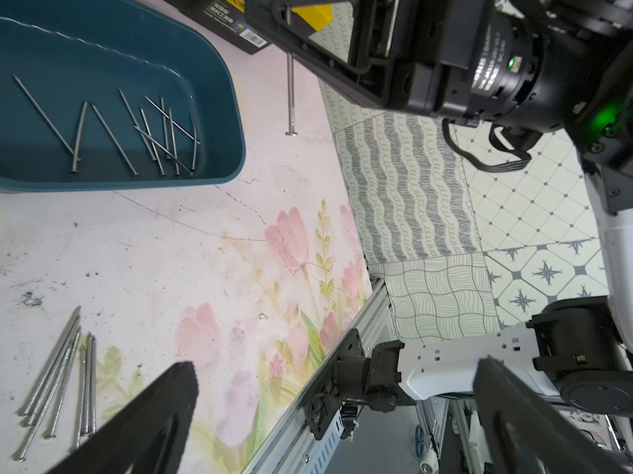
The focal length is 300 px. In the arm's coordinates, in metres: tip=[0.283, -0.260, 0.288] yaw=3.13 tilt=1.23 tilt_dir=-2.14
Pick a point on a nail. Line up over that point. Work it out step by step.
Nail: pixel (13, 75)
Where the gripper would land: (48, 373)
Offset right in the picture ≈ -0.095 m
Offset up in the picture ≈ 0.205 m
Picture right, in the arm's axes = (cos(yaw), sin(yaw)) = (cos(3.13), sin(3.13)) = (-1.000, 0.012)
Picture up, in the arm's axes = (-sin(yaw), cos(yaw)) = (-0.012, -1.000)
Move = offset right × picture right + offset up × picture up = -0.095 × (-1.000, 0.012) + 0.205 × (-0.012, -1.000) = (0.093, -0.206) m
Target = tip + move = (0.283, -0.260) + (0.093, -0.206) = (0.376, -0.466) m
Length of the move = √(0.093² + (-0.206)²) = 0.226 m
Lined up to begin with (within 0.02 m)? 0.226 ≥ 0.02, so no
